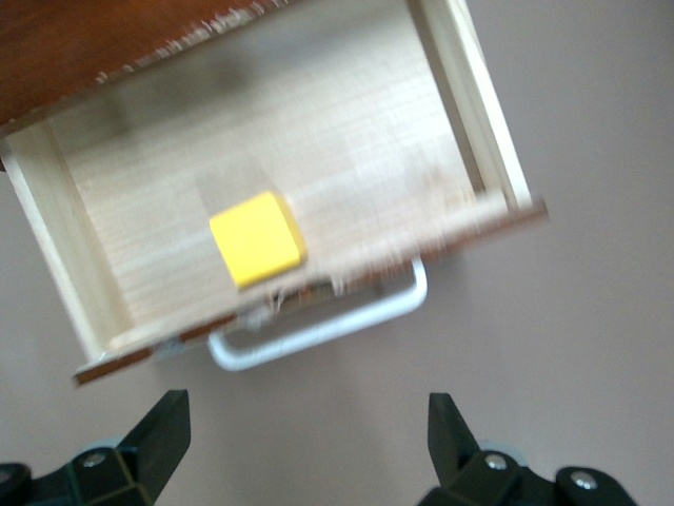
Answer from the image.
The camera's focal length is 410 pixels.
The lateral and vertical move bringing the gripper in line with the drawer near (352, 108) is 22 mm to the right and 154 mm up.
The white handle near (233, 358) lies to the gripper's left.
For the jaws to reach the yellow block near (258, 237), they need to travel 42 mm to the left, 58 mm up and 116 mm forward.
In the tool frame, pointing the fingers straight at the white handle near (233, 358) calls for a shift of 64 mm to the left and 30 mm down.
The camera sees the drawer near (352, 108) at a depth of 311 mm.
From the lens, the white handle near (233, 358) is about 292 mm away.
